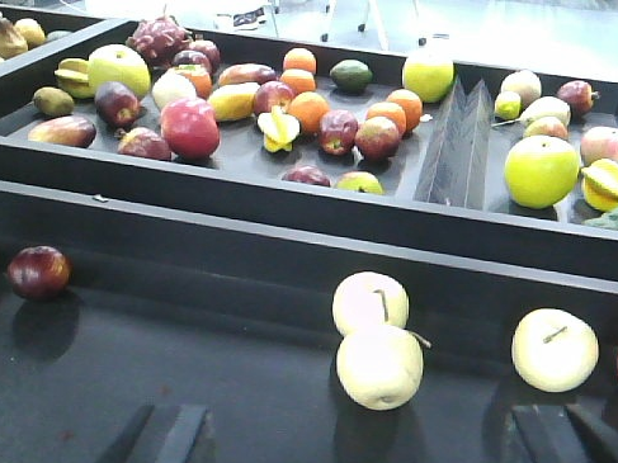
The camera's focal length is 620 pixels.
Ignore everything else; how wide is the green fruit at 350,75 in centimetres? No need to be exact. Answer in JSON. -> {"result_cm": 8}
